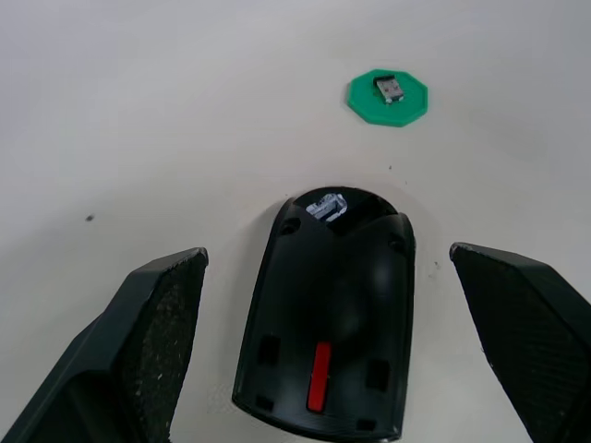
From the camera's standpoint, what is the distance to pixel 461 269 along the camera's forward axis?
0.10 metres

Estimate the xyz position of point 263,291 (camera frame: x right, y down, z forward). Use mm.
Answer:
(-12, 27, 137)

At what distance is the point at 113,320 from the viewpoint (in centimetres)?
6.2

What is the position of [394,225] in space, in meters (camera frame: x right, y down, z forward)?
(0.040, 0.002, 0.147)

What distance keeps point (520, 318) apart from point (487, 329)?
1.4cm

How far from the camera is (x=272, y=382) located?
117 mm

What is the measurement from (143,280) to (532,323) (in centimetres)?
7.6

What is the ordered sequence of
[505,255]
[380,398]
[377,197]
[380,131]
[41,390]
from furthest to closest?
[380,131]
[377,197]
[380,398]
[505,255]
[41,390]

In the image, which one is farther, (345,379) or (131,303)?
(345,379)

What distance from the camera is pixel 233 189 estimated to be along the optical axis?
0.18 meters

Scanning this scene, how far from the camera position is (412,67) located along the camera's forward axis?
0.736 ft

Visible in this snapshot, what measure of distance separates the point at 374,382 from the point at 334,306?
2.7cm

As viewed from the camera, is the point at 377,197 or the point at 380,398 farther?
the point at 377,197

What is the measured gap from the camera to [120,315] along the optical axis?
63mm

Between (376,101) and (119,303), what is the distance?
17.8cm

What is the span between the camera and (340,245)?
14.2cm

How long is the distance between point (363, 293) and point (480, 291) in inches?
1.89

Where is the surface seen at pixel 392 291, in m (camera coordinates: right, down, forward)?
(0.035, 0.026, 0.132)

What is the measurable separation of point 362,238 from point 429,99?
0.11 metres

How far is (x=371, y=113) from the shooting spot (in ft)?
0.65

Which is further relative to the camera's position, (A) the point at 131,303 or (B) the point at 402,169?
(B) the point at 402,169

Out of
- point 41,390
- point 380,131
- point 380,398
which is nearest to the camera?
point 41,390

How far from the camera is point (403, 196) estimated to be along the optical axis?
0.567ft
